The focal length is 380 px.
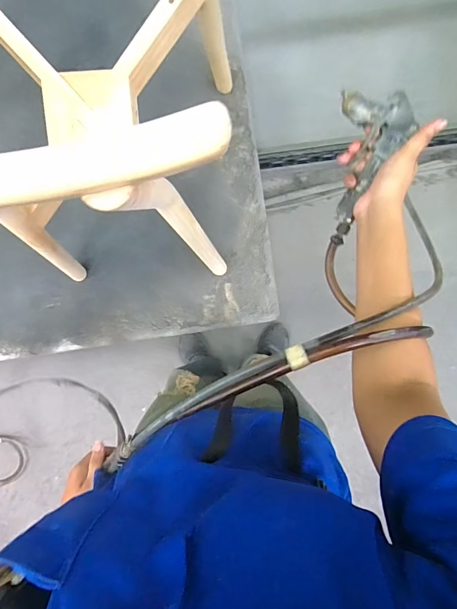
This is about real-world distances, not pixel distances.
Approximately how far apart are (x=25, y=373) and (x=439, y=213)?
5.044 feet

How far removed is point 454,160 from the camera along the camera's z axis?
4.127 ft

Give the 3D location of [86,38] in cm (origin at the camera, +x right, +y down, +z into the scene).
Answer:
(-37.4, -70.2, 100.7)

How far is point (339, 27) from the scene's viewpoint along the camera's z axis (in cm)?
130.3

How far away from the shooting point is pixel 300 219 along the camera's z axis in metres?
1.34

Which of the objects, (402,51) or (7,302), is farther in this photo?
(402,51)

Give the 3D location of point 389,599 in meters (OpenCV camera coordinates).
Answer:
(0.074, 0.135, 0.175)

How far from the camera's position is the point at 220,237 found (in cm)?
96.0

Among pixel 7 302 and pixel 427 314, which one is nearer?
pixel 7 302

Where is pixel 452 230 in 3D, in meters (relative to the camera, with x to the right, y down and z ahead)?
(0.758, -0.250, 1.291)

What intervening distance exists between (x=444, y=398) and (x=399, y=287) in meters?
1.21

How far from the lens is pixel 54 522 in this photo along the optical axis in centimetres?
25.8

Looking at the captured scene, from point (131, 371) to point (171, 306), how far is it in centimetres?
52.2

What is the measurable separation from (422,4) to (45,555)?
167.6 centimetres

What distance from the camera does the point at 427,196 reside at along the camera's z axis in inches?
50.98

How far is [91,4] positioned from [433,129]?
97.9cm

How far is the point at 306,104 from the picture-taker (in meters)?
1.42

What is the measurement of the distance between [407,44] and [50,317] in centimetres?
142.9

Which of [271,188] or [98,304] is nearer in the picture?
[98,304]

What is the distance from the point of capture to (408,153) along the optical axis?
1.479 feet

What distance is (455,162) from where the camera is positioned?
1259 mm
